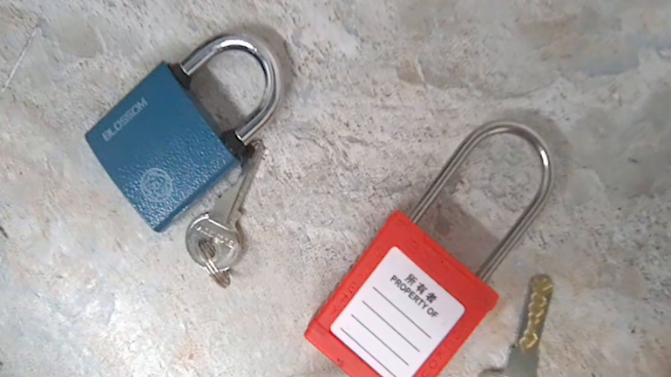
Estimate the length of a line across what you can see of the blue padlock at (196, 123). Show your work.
Actual span ≈ 3.7 cm
Edges: (152, 71), (234, 167)
Span in the image = √((234 - 152)² + (167 - 71)²) = 126 px
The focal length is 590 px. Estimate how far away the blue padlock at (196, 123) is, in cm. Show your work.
Distance from the camera = focal length · actual span / span in the image = 590 · 3.7 / 126 = 17.3 cm
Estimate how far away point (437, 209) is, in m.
0.188
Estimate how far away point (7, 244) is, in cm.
20.4
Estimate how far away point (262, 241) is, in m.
0.195
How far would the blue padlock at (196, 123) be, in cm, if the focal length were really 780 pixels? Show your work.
Distance from the camera = focal length · actual span / span in the image = 780 · 3.7 / 126 = 22.9 cm
